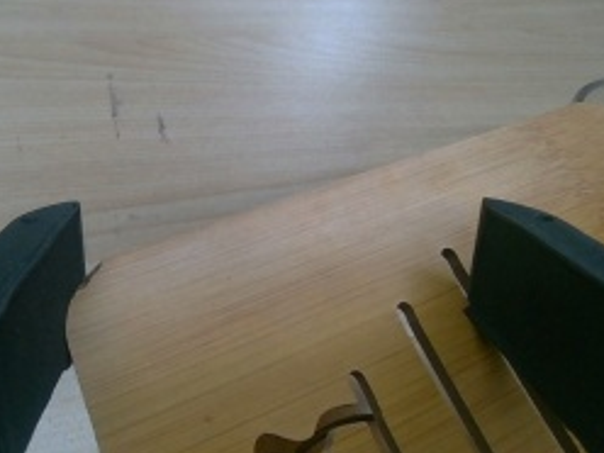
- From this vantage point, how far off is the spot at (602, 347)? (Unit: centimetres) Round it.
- approximately 7 cm
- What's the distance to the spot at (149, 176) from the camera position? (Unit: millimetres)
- approximately 222 mm
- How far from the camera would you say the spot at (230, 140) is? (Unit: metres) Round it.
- approximately 0.25 m
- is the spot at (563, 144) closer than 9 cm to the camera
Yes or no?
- no
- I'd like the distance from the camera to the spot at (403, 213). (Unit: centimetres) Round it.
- approximately 10 cm
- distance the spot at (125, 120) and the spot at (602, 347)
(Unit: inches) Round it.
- approximately 8 in
